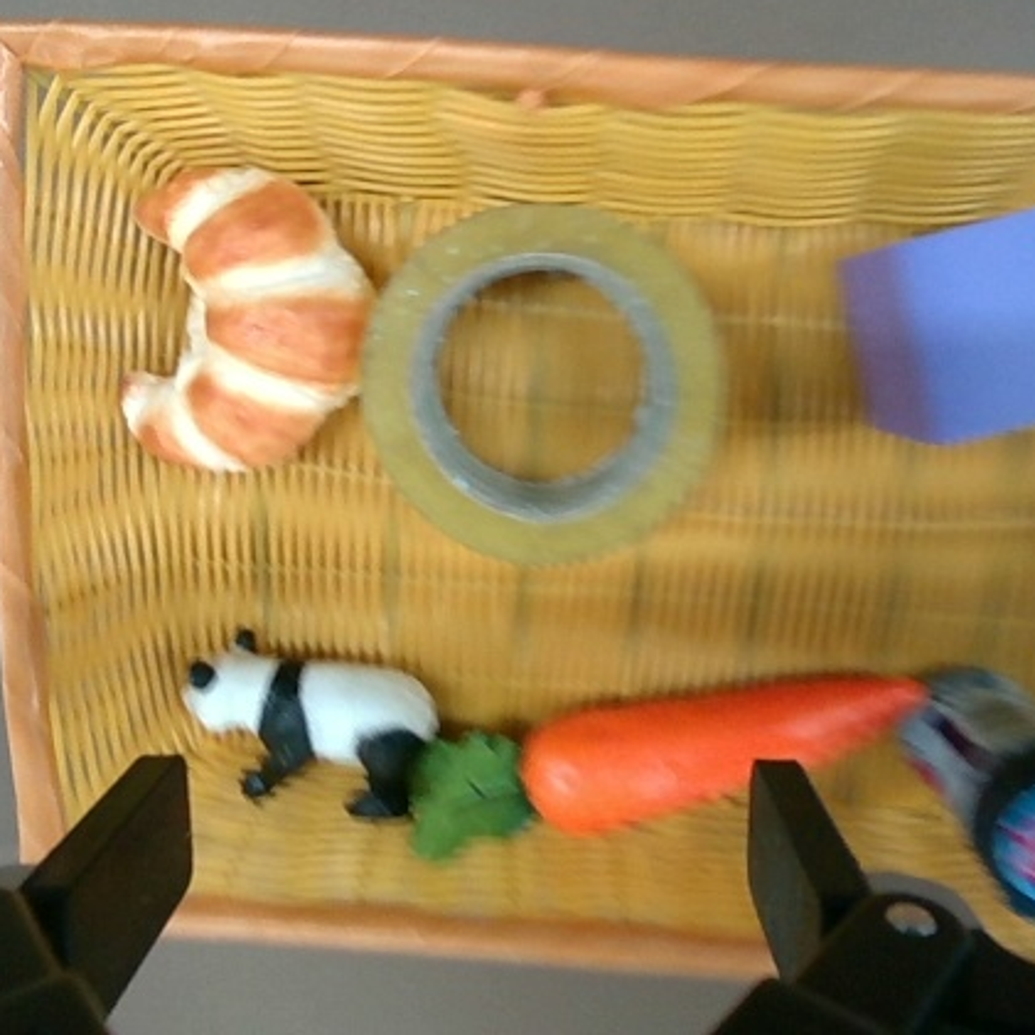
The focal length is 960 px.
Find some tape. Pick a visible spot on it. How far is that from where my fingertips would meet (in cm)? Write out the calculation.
Where the fingertips would meet: at (469, 815), depth ≈ 16.4 cm
Tape: at (507, 517), depth ≈ 30.2 cm
Forward = object depth - fingertip depth = 30.2 - 16.4 = 13.8 cm
Right of the fingertips ≈ 0.4 cm
Down from the fingertips ≈ -4.3 cm
Total distance = sqrt(forward^2 + right^2 + down^2) = sqrt(13.8^2 + 0.4^2 + (-4.3)^2) = 14.5 cm
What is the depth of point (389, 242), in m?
0.342
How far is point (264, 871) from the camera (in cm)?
32.4
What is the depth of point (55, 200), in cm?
29.8
